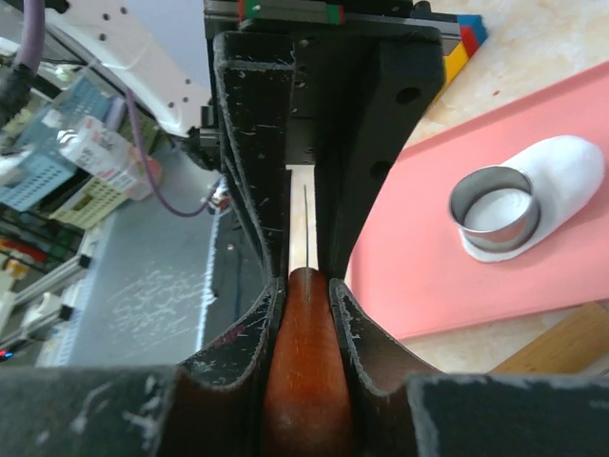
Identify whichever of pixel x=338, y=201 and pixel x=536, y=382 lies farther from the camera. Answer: pixel x=338, y=201
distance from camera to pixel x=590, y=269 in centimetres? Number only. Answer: 29.7
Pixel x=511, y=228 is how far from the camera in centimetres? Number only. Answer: 32.3
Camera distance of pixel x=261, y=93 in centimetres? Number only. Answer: 11.8
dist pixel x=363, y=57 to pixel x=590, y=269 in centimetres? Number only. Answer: 27.3
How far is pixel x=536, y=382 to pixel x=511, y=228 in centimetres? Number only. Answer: 32.7
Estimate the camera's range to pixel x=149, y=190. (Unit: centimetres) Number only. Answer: 86.4
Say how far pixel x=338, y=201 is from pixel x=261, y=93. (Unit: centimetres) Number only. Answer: 5.6
